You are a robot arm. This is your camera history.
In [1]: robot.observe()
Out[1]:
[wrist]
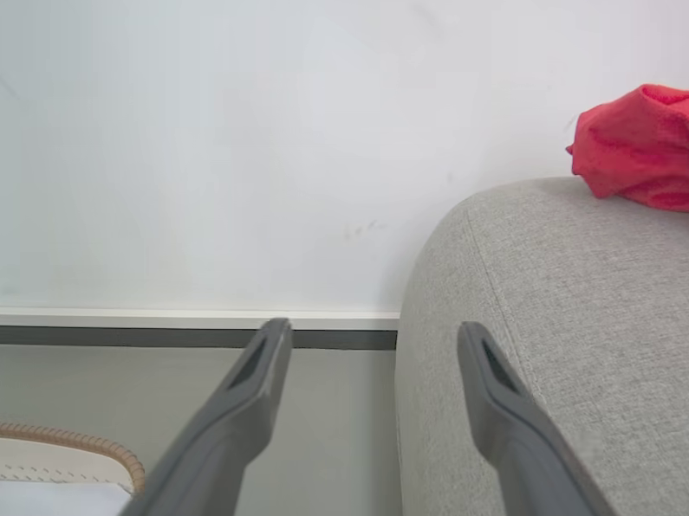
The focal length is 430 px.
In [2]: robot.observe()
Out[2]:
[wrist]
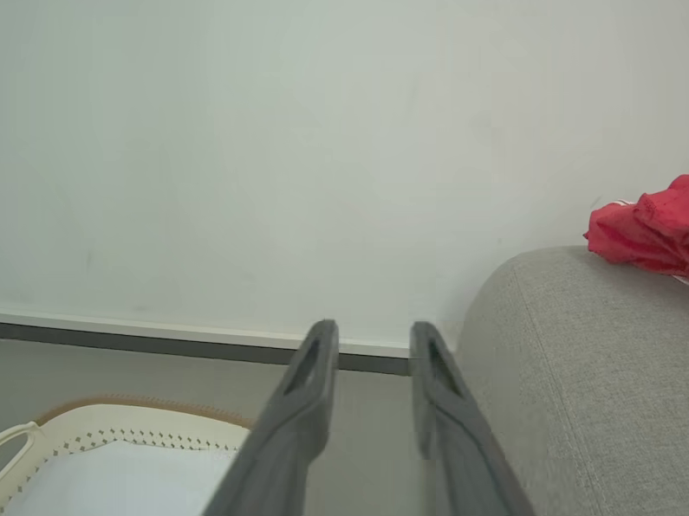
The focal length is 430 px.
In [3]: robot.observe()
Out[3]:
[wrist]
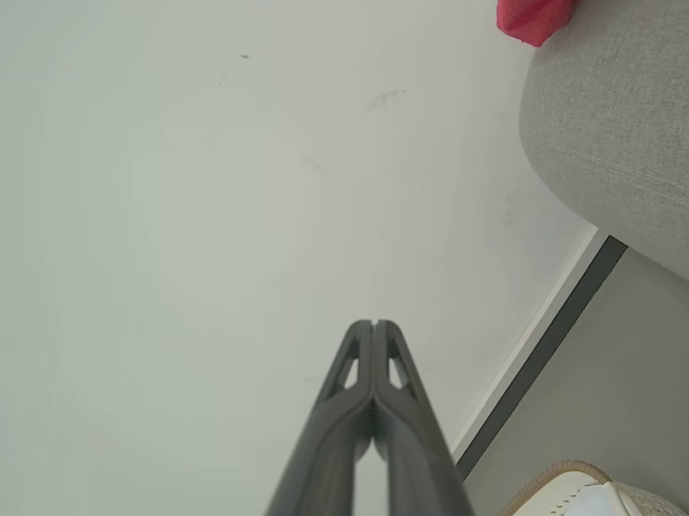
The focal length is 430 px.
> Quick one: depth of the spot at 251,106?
53.5 centimeters
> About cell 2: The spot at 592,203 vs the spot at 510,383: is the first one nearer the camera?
no
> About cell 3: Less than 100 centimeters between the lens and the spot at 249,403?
yes
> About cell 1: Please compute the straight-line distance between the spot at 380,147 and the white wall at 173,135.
22.2 centimeters
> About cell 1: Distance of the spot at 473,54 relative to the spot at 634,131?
22.5 centimeters
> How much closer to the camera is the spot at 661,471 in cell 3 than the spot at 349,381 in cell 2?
30.4 centimeters
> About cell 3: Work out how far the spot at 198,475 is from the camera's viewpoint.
73.9 centimeters
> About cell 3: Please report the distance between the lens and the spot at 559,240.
60.4 centimeters
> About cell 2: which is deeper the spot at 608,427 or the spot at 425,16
the spot at 425,16
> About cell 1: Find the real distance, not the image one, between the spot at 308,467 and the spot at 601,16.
56.2 centimeters
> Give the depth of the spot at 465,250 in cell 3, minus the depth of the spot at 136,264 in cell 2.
-13.8 centimeters
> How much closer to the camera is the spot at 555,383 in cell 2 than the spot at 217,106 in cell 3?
23.7 centimeters
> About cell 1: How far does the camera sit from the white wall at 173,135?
48.5 centimeters
